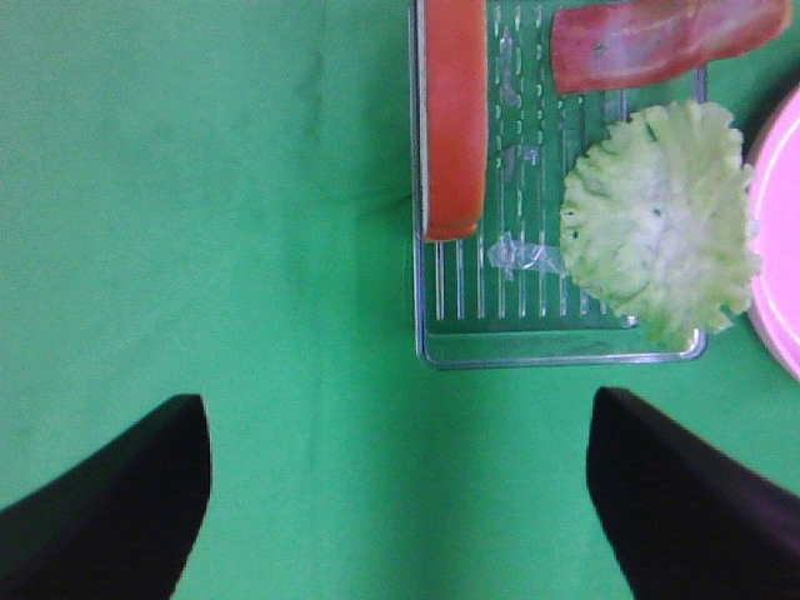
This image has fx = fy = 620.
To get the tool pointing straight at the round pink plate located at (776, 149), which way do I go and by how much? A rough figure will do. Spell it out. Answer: right one hundred ninety-three millimetres; up twenty millimetres
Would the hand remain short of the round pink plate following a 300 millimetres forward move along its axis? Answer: nope
